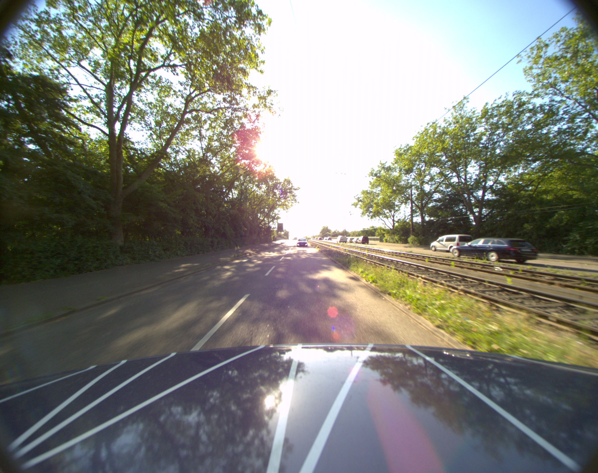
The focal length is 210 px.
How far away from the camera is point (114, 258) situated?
10.9 m

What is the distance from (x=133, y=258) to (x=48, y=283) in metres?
4.20

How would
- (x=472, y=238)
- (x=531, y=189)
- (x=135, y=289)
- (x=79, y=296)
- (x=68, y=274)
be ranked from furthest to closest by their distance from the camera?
1. (x=531, y=189)
2. (x=472, y=238)
3. (x=68, y=274)
4. (x=135, y=289)
5. (x=79, y=296)

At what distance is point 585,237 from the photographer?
1531 cm

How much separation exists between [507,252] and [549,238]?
1199 centimetres

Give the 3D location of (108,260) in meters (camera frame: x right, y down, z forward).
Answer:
(-9.21, 1.02, 10.11)

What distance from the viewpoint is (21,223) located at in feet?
25.5

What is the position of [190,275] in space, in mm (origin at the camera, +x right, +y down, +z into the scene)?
(-5087, 1716, 9766)

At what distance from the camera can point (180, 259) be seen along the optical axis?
52.6 feet

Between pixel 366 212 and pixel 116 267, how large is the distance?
40565mm

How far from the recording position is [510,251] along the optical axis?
1132 cm

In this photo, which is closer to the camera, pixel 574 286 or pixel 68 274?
pixel 574 286

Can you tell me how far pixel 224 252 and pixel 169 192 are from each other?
942 centimetres

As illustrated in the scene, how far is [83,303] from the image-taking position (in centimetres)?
559

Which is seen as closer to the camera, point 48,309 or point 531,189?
point 48,309

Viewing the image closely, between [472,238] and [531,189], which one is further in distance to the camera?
[531,189]

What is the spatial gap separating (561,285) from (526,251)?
4956 mm

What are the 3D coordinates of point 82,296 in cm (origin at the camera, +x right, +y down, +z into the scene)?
(-649, 170, 625)

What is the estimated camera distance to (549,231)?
1796cm

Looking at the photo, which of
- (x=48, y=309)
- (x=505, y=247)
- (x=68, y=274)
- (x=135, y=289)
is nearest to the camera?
(x=48, y=309)

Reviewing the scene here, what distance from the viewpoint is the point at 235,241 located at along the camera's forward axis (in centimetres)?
3072

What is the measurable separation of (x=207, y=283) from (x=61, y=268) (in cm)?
586

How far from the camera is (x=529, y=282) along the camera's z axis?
24.5 feet
